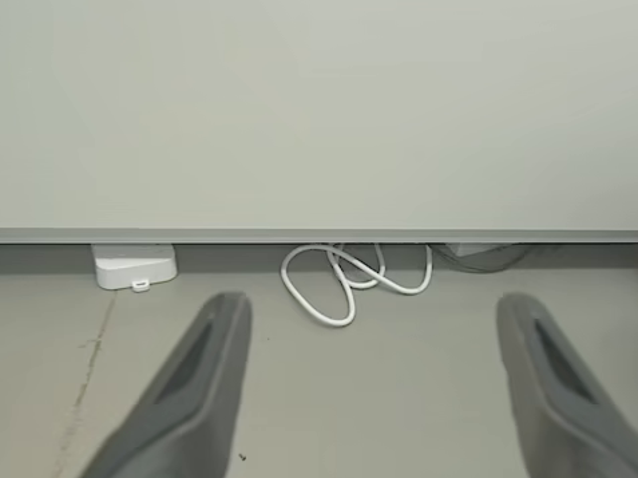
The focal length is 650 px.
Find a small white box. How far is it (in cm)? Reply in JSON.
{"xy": [131, 268], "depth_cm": 77.7}
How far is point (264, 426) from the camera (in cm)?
64.5
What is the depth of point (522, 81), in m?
0.711
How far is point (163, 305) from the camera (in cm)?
76.3
